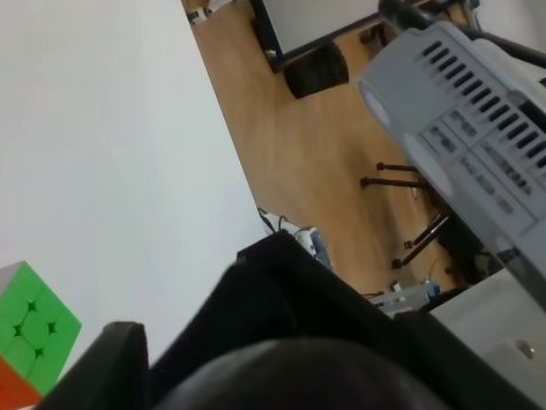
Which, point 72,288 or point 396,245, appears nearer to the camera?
point 72,288

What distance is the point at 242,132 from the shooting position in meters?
2.698

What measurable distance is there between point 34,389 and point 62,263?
14.8cm

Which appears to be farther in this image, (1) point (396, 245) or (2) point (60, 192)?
(1) point (396, 245)

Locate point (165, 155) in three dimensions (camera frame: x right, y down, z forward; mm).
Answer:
(-104, -48, 679)

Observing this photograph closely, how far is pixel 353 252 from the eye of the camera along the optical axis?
347.8 cm

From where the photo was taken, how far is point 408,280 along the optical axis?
13.890ft

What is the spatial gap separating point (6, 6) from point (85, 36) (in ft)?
0.312

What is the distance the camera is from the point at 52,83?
0.548 meters

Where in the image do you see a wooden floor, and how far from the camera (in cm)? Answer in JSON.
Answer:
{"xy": [314, 156], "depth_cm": 341.0}

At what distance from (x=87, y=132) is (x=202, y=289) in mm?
186

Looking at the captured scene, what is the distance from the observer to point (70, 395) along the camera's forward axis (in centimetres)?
9.1

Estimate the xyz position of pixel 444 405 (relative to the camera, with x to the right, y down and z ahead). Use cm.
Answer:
(2.2, 2.5, 9.0)

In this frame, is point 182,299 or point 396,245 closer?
point 182,299

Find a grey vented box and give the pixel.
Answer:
(499, 168)

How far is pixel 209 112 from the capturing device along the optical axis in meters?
0.805

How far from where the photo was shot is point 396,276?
13.263 ft

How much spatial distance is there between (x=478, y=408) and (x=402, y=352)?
0.85 inches

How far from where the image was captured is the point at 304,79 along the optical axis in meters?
3.438
